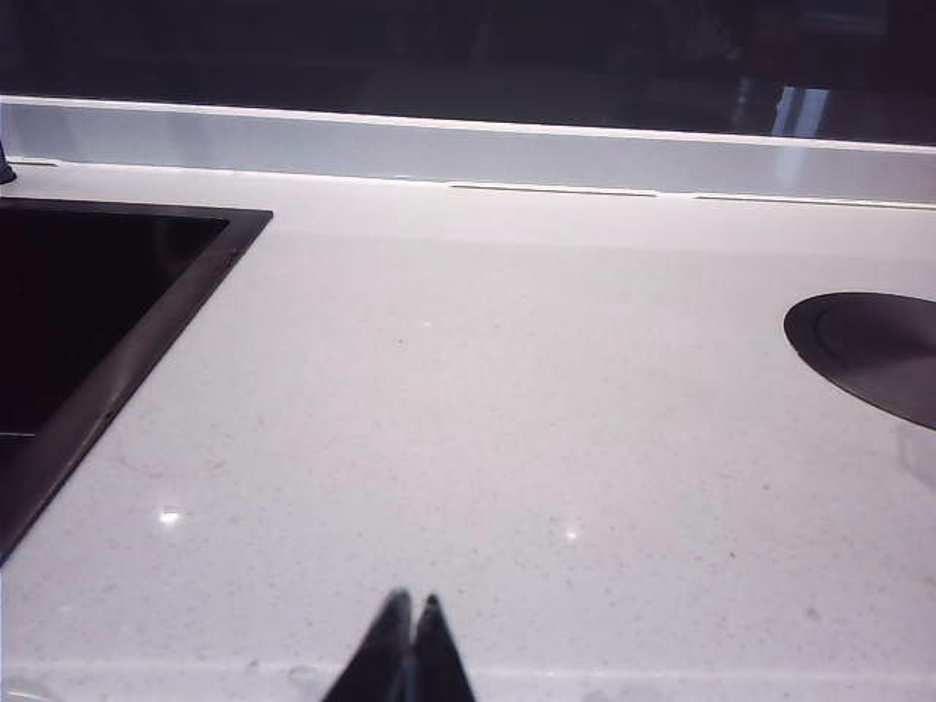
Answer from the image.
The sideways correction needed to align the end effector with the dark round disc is 23.1 centimetres right.
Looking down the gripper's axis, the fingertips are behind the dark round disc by 27.7 centimetres.
